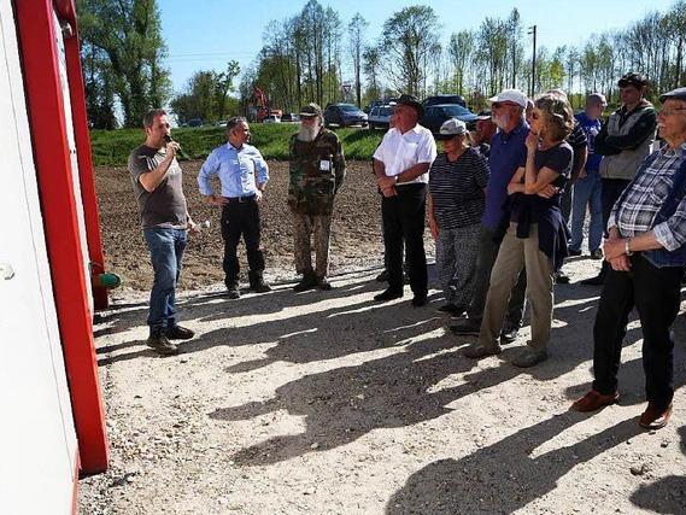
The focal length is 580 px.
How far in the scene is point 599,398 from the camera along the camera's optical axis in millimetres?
3661

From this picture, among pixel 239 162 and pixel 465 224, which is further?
pixel 239 162

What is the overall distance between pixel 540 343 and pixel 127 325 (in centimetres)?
377

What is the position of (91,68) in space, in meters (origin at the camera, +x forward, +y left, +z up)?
(47.01, 20.36, 15.30)

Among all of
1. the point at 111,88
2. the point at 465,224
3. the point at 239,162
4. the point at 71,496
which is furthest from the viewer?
the point at 111,88

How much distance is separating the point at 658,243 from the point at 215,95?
5720cm

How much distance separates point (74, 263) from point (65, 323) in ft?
1.01

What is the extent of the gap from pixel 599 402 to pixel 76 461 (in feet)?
10.0

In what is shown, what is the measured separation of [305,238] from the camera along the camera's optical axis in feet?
22.0

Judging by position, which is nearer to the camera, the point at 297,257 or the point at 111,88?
the point at 297,257

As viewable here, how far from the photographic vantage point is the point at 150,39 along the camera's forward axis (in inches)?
1868

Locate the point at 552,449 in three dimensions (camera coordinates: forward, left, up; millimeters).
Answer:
(3265, -1183, -1080)

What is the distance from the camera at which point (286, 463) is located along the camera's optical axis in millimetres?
3234

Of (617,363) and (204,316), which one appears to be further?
(204,316)

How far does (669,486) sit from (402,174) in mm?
3593

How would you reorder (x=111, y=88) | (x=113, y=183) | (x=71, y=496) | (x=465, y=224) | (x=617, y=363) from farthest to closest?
(x=111, y=88)
(x=113, y=183)
(x=465, y=224)
(x=617, y=363)
(x=71, y=496)

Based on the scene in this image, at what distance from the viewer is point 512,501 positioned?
112 inches

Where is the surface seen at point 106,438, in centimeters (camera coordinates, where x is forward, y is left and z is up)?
(329, 134, -102)

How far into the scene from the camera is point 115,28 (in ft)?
155

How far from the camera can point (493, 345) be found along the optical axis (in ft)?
14.8

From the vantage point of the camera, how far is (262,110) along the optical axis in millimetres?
46566

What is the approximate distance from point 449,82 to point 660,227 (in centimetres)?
5730

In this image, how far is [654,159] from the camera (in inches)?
129
